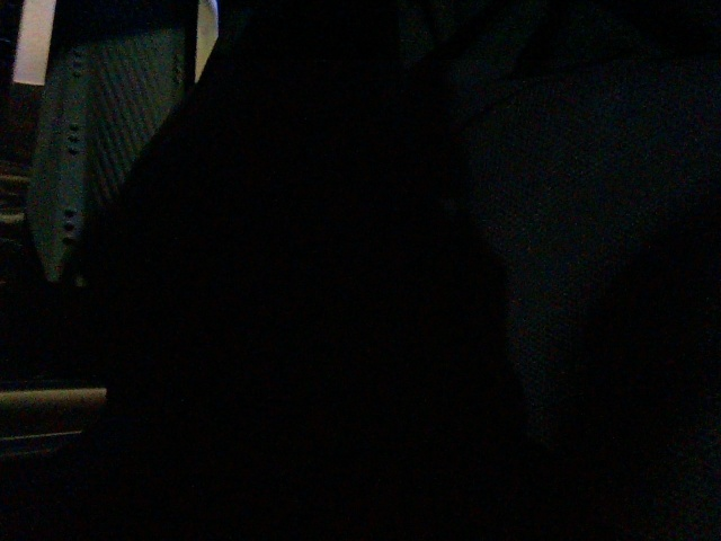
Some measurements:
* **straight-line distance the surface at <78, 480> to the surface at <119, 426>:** 1 cm
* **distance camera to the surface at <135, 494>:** 7 cm
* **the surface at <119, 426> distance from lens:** 7 cm
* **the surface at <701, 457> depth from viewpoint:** 7 cm
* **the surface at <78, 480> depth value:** 6 cm
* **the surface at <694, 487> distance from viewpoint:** 7 cm
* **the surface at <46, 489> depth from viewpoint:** 6 cm
